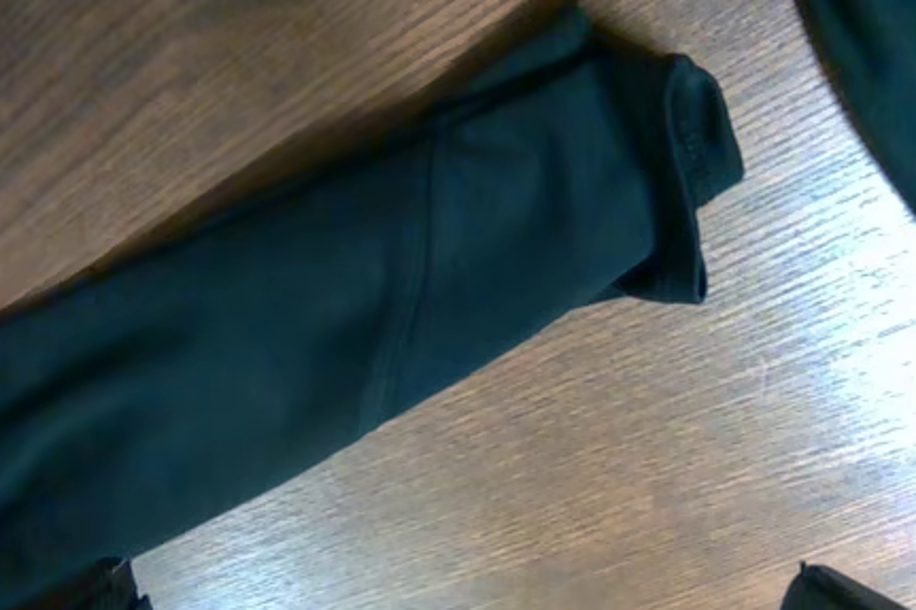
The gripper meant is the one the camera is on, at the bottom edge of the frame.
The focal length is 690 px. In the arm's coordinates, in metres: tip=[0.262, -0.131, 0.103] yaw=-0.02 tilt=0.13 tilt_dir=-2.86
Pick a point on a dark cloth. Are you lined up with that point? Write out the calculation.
Dark cloth: at (13, 451)
Spot straight below the gripper: (512, 300)
Error right in the image ~ -0.175 m
Error up in the image ~ -0.069 m
Image right, in the arm's axes = (cos(yaw), sin(yaw)) = (cos(-0.02), sin(-0.02)) = (1.000, -0.020)
Image up, in the arm's axes = (-sin(yaw), cos(yaw)) = (0.020, 1.000)
Move = error right * image right + error up * image up = -0.175 * (1.000, -0.020) + (-0.069) * (0.020, 1.000) = (-0.176, -0.066) m
Target = tip + move = (0.262, -0.131) + (-0.176, -0.066) = (0.086, -0.197) m
Length of the move = sqrt((-0.176)**2 + (-0.066)**2) = 0.188 m
Lined up (within 0.02 m)? 0.188 >= 0.02, so no
